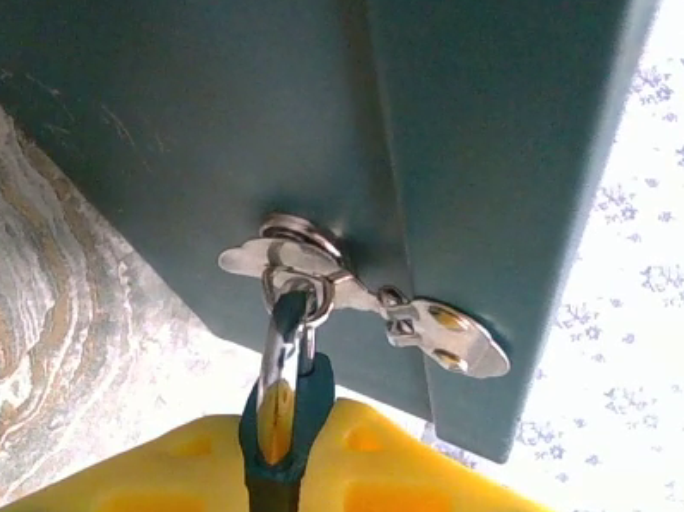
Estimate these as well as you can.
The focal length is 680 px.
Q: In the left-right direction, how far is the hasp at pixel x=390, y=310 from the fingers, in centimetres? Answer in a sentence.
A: To be in line with the hasp at pixel x=390, y=310, the fingertips should slide 1.5 centimetres right.
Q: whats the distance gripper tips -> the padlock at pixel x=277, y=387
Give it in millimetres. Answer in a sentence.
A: Measured at the fingertips, my distance to the padlock at pixel x=277, y=387 is 16 millimetres.
